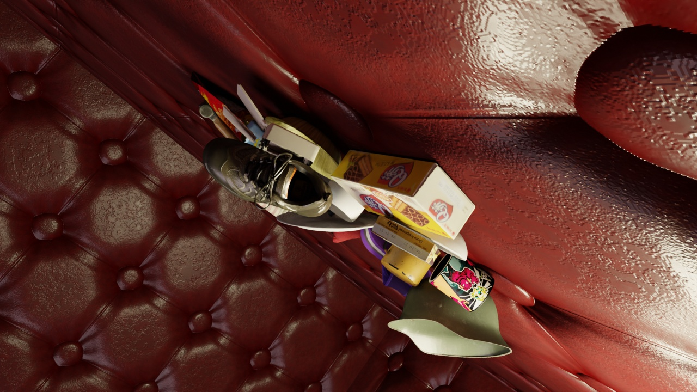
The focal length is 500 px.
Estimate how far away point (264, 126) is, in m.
0.844
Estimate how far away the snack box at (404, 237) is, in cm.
89.0
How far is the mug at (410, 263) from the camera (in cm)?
109.5
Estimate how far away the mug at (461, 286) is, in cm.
100.8
